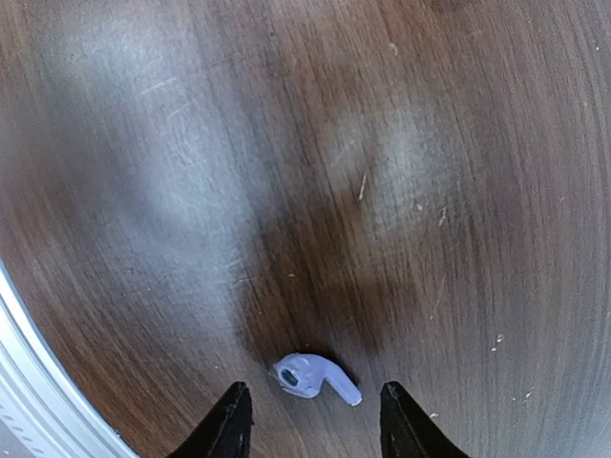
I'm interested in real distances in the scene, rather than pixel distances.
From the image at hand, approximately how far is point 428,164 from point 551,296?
0.244 ft

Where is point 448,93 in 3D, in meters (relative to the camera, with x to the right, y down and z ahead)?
(0.037, -0.036, 0.077)

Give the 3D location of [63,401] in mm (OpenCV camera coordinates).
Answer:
(-130, 92, 119)

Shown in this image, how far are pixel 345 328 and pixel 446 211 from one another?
48mm

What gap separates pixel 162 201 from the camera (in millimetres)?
87

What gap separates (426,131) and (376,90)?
17 millimetres

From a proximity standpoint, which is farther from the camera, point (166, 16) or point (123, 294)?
point (123, 294)

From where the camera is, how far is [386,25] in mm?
72

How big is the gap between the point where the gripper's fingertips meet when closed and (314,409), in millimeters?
26

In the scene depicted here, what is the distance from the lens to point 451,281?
3.72 inches

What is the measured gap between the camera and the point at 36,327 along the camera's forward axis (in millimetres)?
104

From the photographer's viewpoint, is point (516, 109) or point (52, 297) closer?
point (516, 109)

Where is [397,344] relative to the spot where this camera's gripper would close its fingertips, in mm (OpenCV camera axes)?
(28, -15, 10)

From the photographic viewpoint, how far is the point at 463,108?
0.079m

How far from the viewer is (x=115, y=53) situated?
73mm

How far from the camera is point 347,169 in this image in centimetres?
8.4

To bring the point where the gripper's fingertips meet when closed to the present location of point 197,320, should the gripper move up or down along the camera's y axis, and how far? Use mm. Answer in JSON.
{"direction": "up", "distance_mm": 24}

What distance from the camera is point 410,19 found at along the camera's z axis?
2.80 inches

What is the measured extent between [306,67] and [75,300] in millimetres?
114

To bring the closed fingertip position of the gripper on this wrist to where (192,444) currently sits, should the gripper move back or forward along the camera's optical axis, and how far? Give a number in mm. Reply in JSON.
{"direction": "back", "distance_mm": 34}

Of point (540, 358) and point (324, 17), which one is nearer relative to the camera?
point (324, 17)

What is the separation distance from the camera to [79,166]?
83 mm

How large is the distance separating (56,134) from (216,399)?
0.368 ft

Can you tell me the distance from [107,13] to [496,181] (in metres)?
0.127

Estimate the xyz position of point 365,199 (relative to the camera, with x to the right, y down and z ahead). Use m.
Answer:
(0.015, -0.007, 0.087)
